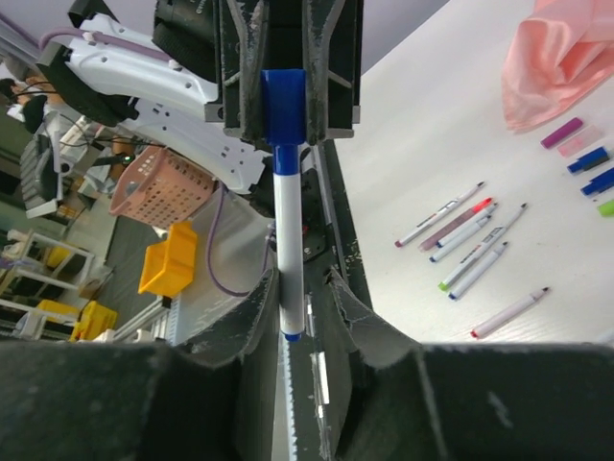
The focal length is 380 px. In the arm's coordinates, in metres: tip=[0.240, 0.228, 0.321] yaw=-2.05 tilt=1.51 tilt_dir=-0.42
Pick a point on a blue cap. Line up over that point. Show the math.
Blue cap: pixel (596, 157)
Where the gripper would land: (302, 274)
Error right in the picture ≈ 0.128 m
Error up in the picture ≈ 0.203 m
Picture right, in the arm's axes = (cos(yaw), sin(yaw)) = (cos(-2.05), sin(-2.05)) = (-0.461, -0.887)
Picture up, in the arm's axes = (-sin(yaw), cos(yaw)) = (0.887, -0.461)
Move = error right × picture right + error up × picture up = 0.128 × (-0.461, -0.887) + 0.203 × (0.887, -0.461) = (0.121, -0.207) m
Goal = tip + move = (0.240, 0.228) + (0.121, -0.207) = (0.361, 0.021) m
Distance to move = √(0.121² + (-0.207)²) = 0.240 m
Lined up already (within 0.02 m)? 0.240 ≥ 0.02, so no
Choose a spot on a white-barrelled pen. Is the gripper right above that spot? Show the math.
White-barrelled pen: pixel (489, 259)
Where the gripper would land: (302, 274)
Error right in the picture ≈ 0.000 m
Error up in the picture ≈ 0.136 m
Picture right, in the arm's axes = (cos(yaw), sin(yaw)) = (cos(-2.05), sin(-2.05)) = (-0.461, -0.887)
Picture up, in the arm's axes = (-sin(yaw), cos(yaw)) = (0.887, -0.461)
Move = error right × picture right + error up × picture up = 0.000 × (-0.461, -0.887) + 0.136 × (0.887, -0.461) = (0.121, -0.063) m
Goal = tip + move = (0.240, 0.228) + (0.121, -0.063) = (0.361, 0.165) m
Distance to move = √(0.121² + (-0.063)²) = 0.136 m
Lined up (within 0.02 m)? 0.136 ≥ 0.02, so no
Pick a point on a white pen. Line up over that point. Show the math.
White pen: pixel (523, 304)
Where the gripper would land: (302, 274)
Error right in the picture ≈ 0.018 m
Error up in the picture ≈ 0.078 m (as if seen from straight overhead; perspective puts the point's pixel below the landing spot)
Picture right, in the arm's axes = (cos(yaw), sin(yaw)) = (cos(-2.05), sin(-2.05)) = (-0.461, -0.887)
Picture up, in the arm's axes = (-sin(yaw), cos(yaw)) = (0.887, -0.461)
Move = error right × picture right + error up × picture up = 0.018 × (-0.461, -0.887) + 0.078 × (0.887, -0.461) = (0.061, -0.052) m
Goal = tip + move = (0.240, 0.228) + (0.061, -0.052) = (0.301, 0.176) m
Distance to move = √(0.061² + (-0.052)²) = 0.080 m
Lined up already (within 0.02 m)? 0.080 ≥ 0.02, so no
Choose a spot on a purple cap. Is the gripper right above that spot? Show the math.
Purple cap: pixel (574, 124)
Where the gripper would land: (302, 274)
Error right in the picture ≈ 0.128 m
Error up in the picture ≈ 0.256 m
Picture right, in the arm's axes = (cos(yaw), sin(yaw)) = (cos(-2.05), sin(-2.05)) = (-0.461, -0.887)
Picture up, in the arm's axes = (-sin(yaw), cos(yaw)) = (0.887, -0.461)
Move = error right × picture right + error up × picture up = 0.128 × (-0.461, -0.887) + 0.256 × (0.887, -0.461) = (0.168, -0.232) m
Goal = tip + move = (0.240, 0.228) + (0.168, -0.232) = (0.408, -0.004) m
Distance to move = √(0.168² + (-0.232)²) = 0.286 m
Lined up (within 0.02 m)? 0.286 ≥ 0.02, so no
